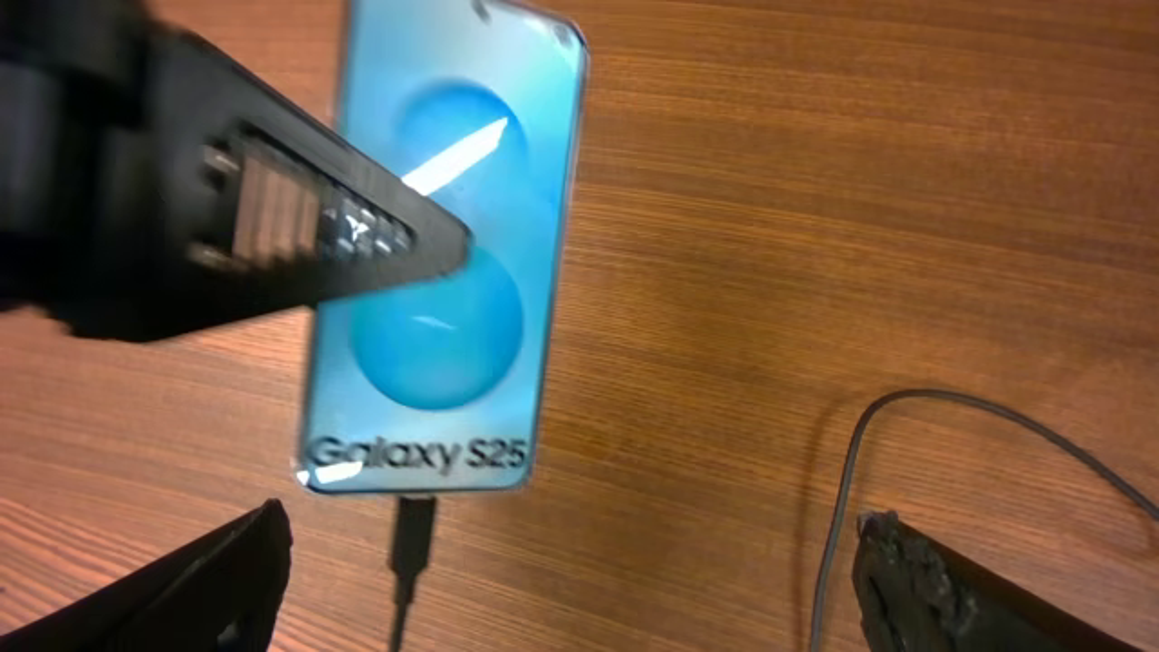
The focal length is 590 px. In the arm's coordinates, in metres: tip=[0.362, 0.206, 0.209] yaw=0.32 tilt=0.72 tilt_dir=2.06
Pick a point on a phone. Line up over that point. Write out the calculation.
Phone: pixel (464, 69)
Going straight down, the gripper lands at: (638, 507)
Gap right in the image ~ -0.037 m
Gap up in the image ~ 0.123 m
Image right, in the arm's axes = (cos(yaw), sin(yaw)) = (cos(0.32), sin(0.32)) = (0.949, 0.315)
Image up, in the arm's axes = (-sin(yaw), cos(yaw)) = (-0.315, 0.949)
Move = gap right * image right + gap up * image up = -0.037 * (0.949, 0.315) + 0.123 * (-0.315, 0.949) = (-0.074, 0.105) m
Target = tip + move = (0.362, 0.206) + (-0.074, 0.105) = (0.288, 0.311) m
Length of the move = sqrt((-0.074)**2 + 0.105**2) = 0.128 m
Lined up before the move (within 0.02 m)? 0.128 >= 0.02, so no
